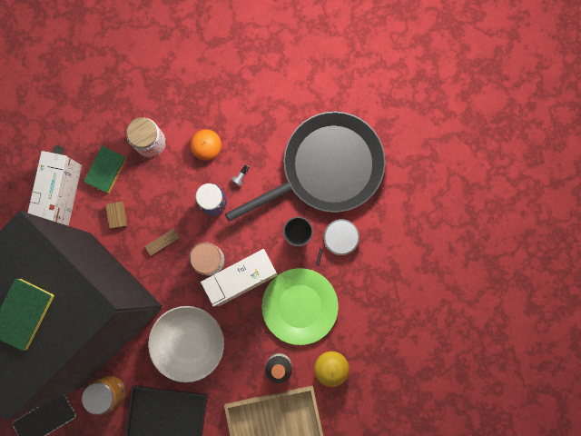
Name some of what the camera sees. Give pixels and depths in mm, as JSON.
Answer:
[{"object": "sponge", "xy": [104, 169], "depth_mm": 2214}, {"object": "bowl", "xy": [186, 343], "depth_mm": 2202}]

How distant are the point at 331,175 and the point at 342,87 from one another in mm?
218

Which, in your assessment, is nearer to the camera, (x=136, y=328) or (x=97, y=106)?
(x=136, y=328)

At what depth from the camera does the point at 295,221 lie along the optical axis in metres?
2.159

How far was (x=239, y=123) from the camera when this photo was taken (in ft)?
7.383

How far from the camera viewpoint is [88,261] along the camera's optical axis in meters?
1.825

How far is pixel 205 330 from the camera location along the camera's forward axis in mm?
2201

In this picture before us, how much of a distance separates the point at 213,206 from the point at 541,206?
31.03 inches

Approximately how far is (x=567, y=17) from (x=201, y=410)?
129.6cm

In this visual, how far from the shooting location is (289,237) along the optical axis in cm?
220.9

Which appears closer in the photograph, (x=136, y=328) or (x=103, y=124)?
(x=136, y=328)

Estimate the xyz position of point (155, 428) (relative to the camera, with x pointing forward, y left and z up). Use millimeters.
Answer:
(2187, 317, -494)

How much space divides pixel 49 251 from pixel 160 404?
0.680 m

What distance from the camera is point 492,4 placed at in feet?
7.464

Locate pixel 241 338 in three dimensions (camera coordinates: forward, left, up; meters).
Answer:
(2.207, 0.115, -0.285)

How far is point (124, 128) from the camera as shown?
88.55 inches

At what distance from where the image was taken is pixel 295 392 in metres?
2.159
